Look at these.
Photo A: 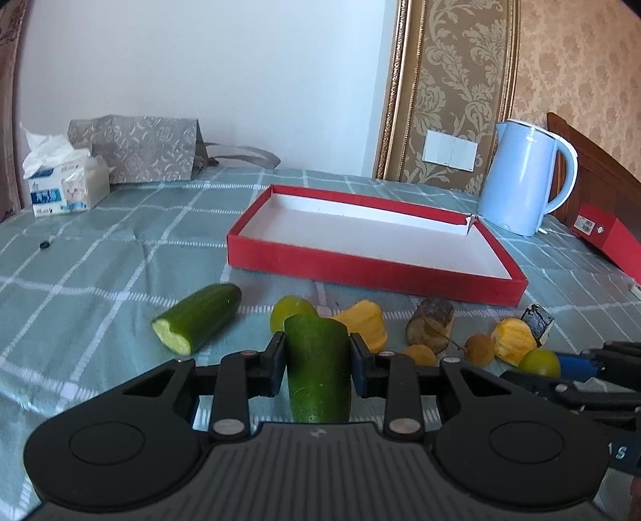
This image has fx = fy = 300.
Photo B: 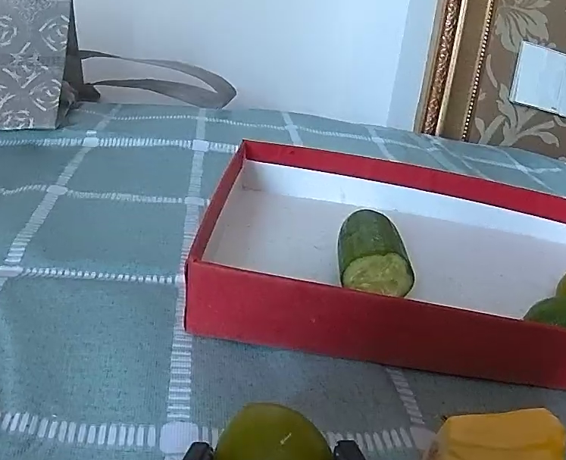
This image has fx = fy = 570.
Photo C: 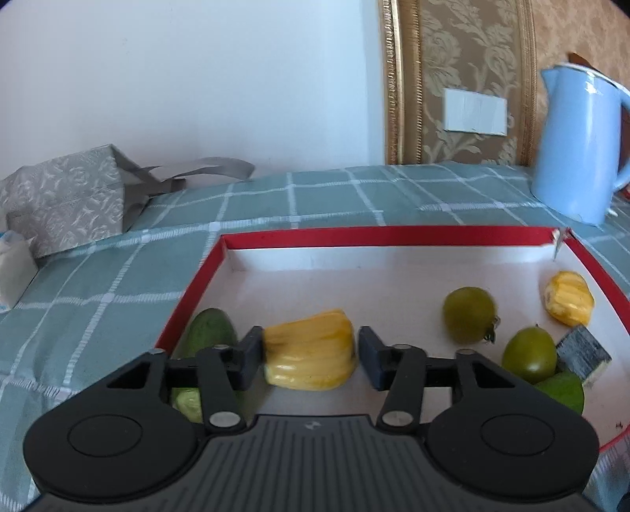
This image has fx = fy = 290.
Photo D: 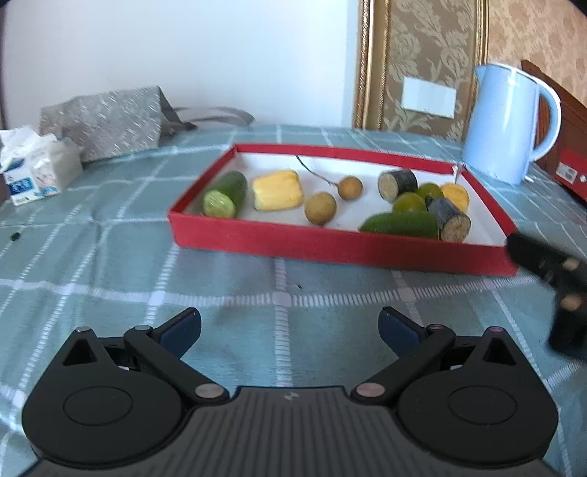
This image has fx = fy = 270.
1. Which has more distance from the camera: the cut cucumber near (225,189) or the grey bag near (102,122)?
grey bag
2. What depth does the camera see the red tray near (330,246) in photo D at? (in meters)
0.196
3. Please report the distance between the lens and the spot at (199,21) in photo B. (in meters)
0.725
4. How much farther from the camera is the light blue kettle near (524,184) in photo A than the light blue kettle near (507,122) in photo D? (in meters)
0.127
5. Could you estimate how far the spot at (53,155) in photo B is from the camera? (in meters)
0.409
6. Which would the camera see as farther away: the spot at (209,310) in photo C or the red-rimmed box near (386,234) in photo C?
red-rimmed box near (386,234) in photo C
